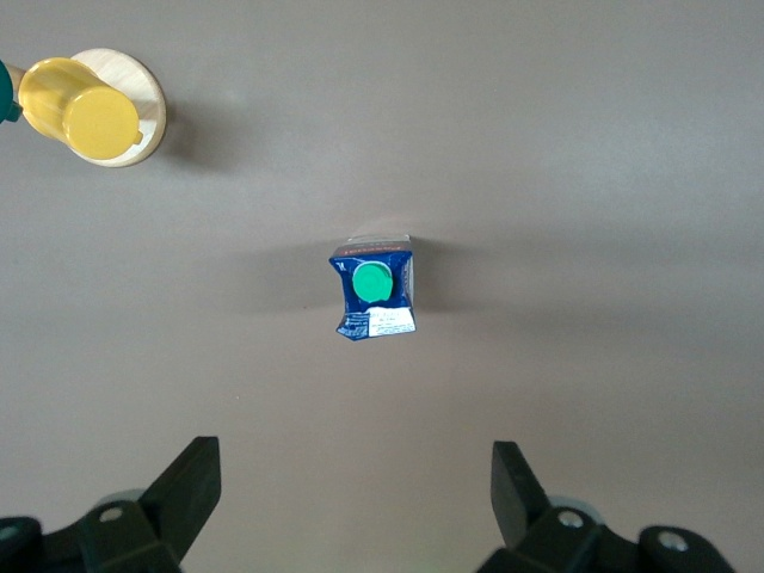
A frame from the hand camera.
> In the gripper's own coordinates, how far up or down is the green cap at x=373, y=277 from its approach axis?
Move the gripper 5.5 centimeters up.
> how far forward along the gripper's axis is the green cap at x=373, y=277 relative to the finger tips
22.1 centimeters ahead.
